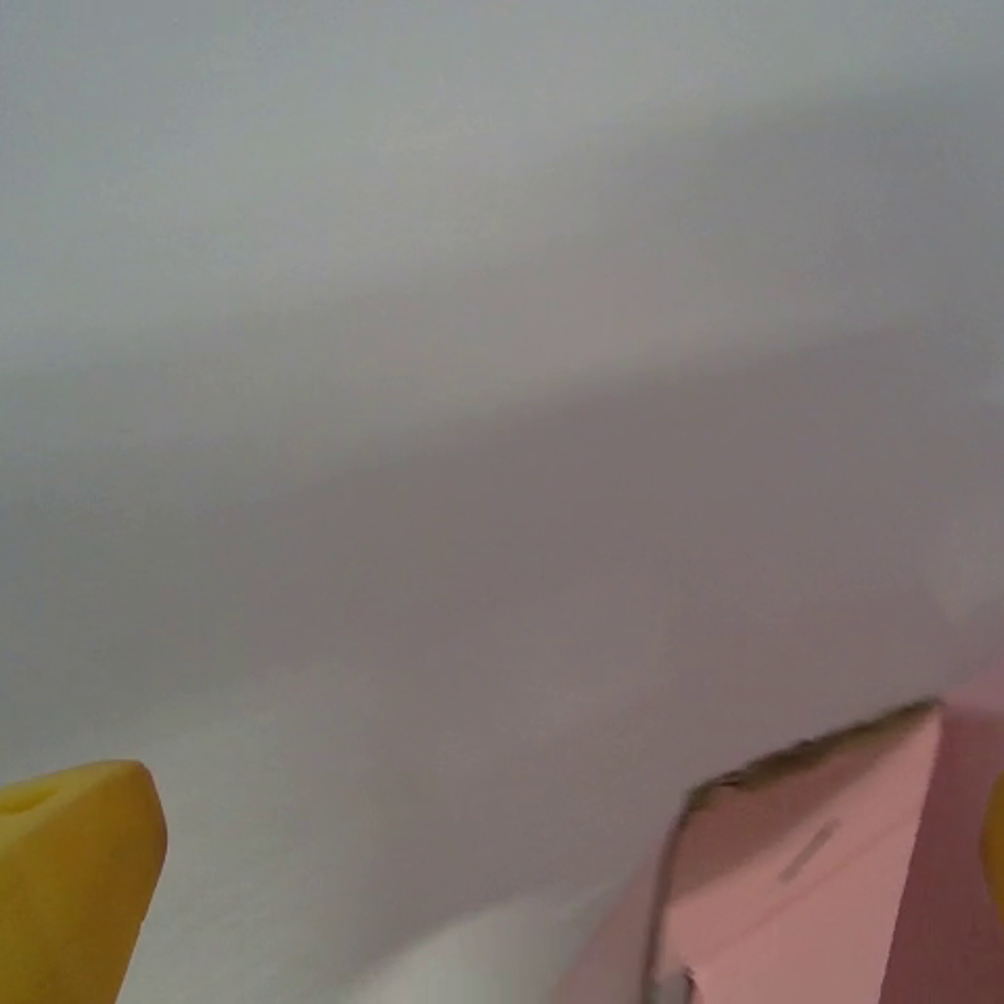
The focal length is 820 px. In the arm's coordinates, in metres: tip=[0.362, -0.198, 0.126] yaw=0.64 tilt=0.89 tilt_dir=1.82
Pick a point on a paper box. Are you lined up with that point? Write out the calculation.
Paper box: at (814, 877)
Going straight down, the gripper lands at: (383, 798)
Offset right in the picture ≈ 0.112 m
Offset up in the picture ≈ -0.020 m
Picture right, in the arm's axes = (cos(yaw), sin(yaw)) = (cos(0.64), sin(0.64)) = (0.802, 0.597)
Picture up, in the arm's axes = (-sin(yaw), cos(yaw)) = (-0.597, 0.802)
Move = offset right × picture right + offset up × picture up = 0.112 × (0.802, 0.597) + (-0.020) × (-0.597, 0.802) = (0.102, 0.051) m
New position = tip + move = (0.362, -0.198) + (0.102, 0.051) = (0.464, -0.147) m
Distance to move = √(0.102² + 0.051²) = 0.114 m
Lined up (within 0.02 m)? 0.114 ≥ 0.02, so no
